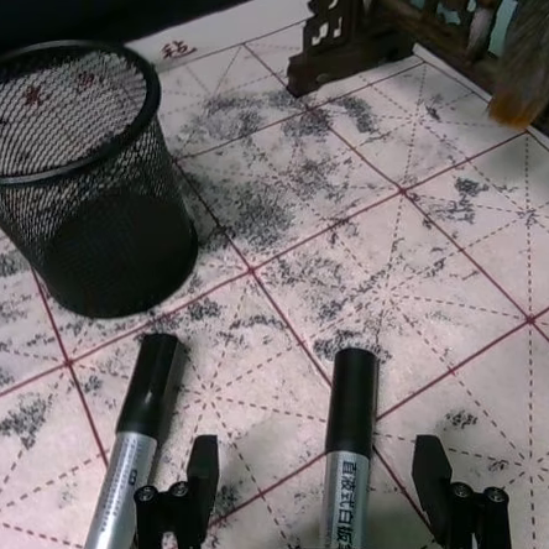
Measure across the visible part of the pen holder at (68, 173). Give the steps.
Real span ≈ 8.3 cm
Opposite edges: (8, 237), (159, 103)
Span in the image = √((159 − 8)² + (237 − 103)²) = 202 px
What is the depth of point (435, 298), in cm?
24.0
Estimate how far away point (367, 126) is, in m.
0.32
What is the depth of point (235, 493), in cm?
19.6
